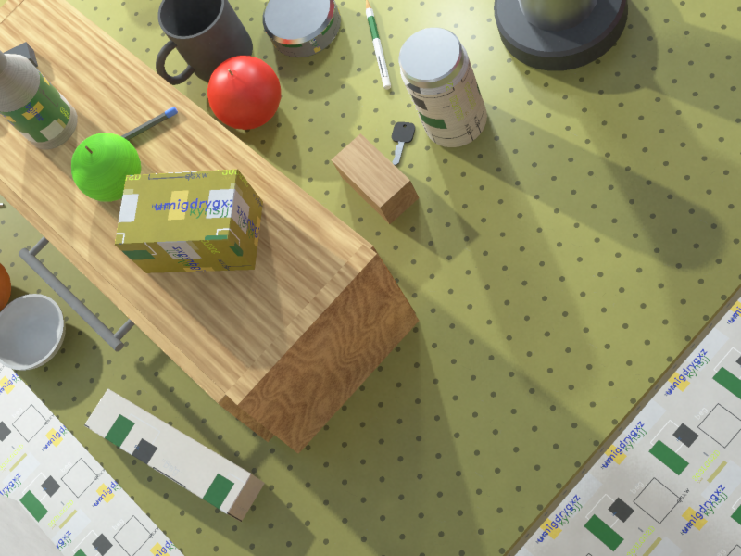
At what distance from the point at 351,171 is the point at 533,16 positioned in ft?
0.81

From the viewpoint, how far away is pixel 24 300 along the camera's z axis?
129.4 centimetres

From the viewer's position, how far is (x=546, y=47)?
1.23 m

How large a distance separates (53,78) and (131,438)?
1.230 feet

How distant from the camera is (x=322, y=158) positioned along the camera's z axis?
129.4cm

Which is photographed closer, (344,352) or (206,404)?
(344,352)

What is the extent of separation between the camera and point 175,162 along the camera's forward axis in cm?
113.6

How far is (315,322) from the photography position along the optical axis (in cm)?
103.5

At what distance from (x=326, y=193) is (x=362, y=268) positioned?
0.25 meters

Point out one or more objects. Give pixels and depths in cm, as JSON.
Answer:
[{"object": "block", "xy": [375, 178], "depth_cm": 122.0}, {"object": "box", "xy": [190, 221], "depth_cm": 102.7}]

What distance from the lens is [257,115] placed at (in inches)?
50.63

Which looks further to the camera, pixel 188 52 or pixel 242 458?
pixel 188 52

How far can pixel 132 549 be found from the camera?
6.879 ft

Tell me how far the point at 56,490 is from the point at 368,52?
120.6 cm

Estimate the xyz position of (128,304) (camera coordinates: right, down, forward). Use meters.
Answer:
(-0.226, 0.025, 1.111)

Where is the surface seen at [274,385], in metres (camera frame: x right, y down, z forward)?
(-0.084, 0.094, 1.049)

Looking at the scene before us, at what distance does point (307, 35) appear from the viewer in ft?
4.33

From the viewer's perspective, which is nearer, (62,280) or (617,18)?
(617,18)
